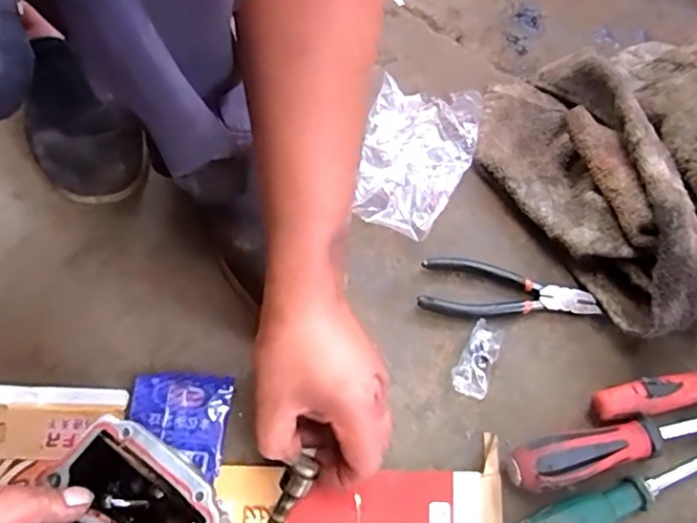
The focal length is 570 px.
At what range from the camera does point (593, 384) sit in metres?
0.445

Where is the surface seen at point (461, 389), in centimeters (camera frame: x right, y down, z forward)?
(9.1, 10.2, 45.0)

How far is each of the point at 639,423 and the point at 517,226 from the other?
0.632 feet

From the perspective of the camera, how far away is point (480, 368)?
1.482 feet

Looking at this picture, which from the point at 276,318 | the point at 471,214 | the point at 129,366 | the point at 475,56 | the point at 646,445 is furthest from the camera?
the point at 475,56

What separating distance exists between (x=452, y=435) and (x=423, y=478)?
0.039m

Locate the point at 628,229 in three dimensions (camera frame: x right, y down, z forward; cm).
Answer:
(23.0, -2.6, 45.0)

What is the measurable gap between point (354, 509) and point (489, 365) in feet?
0.489

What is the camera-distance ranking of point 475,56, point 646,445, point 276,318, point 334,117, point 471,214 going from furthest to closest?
point 475,56
point 471,214
point 646,445
point 276,318
point 334,117

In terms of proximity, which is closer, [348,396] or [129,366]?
[348,396]

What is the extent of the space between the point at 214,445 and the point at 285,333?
14.0 centimetres

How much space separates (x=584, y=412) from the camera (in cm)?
44.0

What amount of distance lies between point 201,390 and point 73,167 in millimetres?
221

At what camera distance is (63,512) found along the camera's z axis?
1.111ft

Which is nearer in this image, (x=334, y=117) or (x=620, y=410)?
(x=334, y=117)

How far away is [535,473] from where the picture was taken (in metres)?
0.398

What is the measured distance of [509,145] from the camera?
0.532 m

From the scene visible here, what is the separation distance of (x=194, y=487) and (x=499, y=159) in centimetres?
36.2

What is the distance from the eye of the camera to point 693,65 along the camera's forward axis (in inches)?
19.67

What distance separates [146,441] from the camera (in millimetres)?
369

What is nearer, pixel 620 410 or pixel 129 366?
pixel 620 410

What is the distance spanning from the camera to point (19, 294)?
50.2 centimetres

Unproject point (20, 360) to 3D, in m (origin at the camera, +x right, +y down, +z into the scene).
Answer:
(-0.255, 0.077, 0.472)
